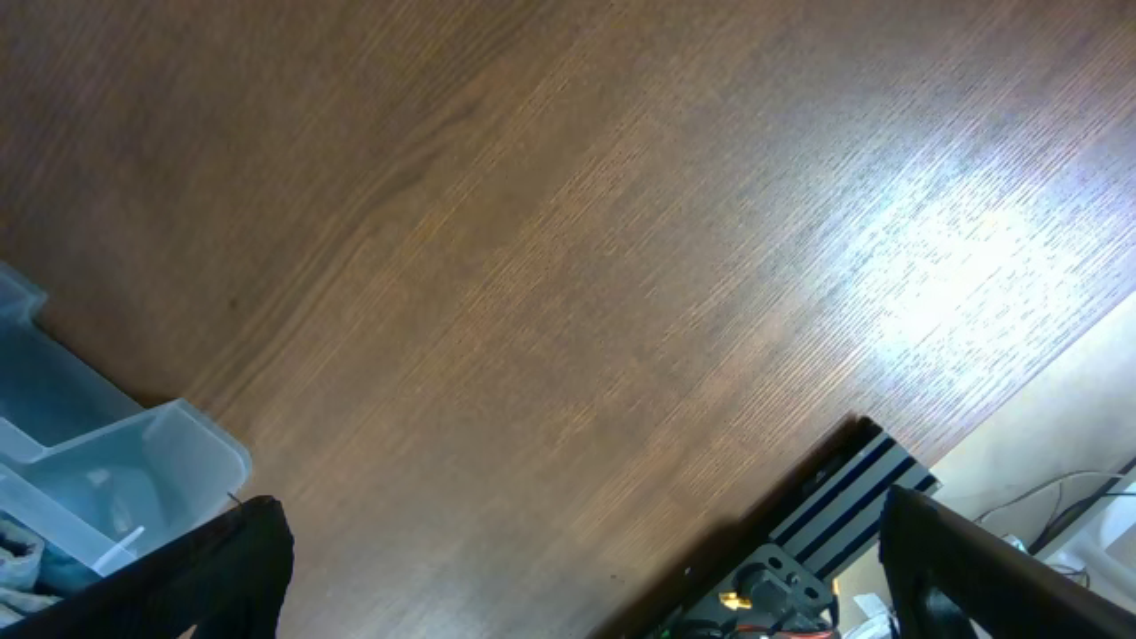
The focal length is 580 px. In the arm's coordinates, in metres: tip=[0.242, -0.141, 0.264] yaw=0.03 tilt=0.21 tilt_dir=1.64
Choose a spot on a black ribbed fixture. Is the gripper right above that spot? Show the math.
Black ribbed fixture: pixel (835, 515)
Spot straight below the gripper: (569, 279)
Error right in the image ≈ 0.177 m
Error up in the image ≈ -0.152 m
Image right, in the arm's axes = (cos(yaw), sin(yaw)) = (cos(0.03), sin(0.03)) = (1.000, 0.030)
Image up, in the arm's axes = (-sin(yaw), cos(yaw)) = (-0.030, 1.000)
Move = error right × image right + error up × image up = 0.177 × (1.000, 0.030) + (-0.152) × (-0.030, 1.000) = (0.182, -0.147) m
New position = tip + move = (0.242, -0.141) + (0.182, -0.147) = (0.424, -0.288) m
Distance to move = √(0.182² + (-0.147)²) = 0.234 m
Lined up (within 0.02 m)? 0.234 ≥ 0.02, so no
